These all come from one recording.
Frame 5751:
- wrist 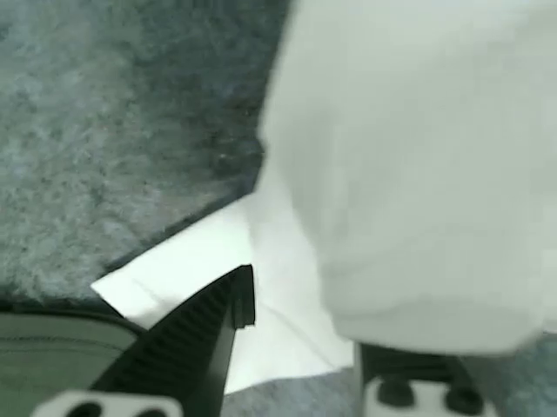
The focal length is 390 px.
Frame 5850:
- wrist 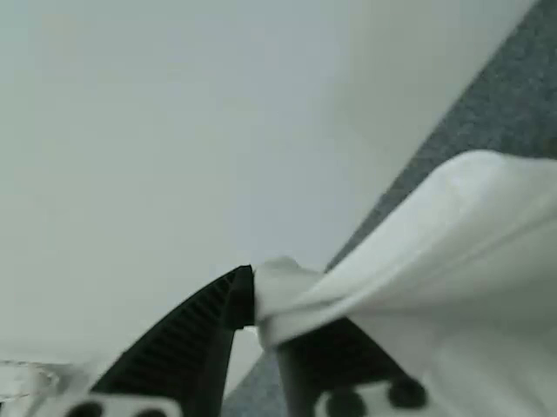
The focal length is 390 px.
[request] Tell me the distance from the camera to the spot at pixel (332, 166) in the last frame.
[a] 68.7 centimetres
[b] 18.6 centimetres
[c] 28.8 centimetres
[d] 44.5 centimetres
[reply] [d]
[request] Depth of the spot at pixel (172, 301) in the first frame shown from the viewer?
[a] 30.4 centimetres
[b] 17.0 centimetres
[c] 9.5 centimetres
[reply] [b]
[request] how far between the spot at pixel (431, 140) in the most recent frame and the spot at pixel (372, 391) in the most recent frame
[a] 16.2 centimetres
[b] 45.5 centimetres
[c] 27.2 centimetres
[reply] [b]
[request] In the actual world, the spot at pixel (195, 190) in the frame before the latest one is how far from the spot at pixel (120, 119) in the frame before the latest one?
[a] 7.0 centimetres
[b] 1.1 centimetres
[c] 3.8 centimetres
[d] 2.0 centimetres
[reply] [c]
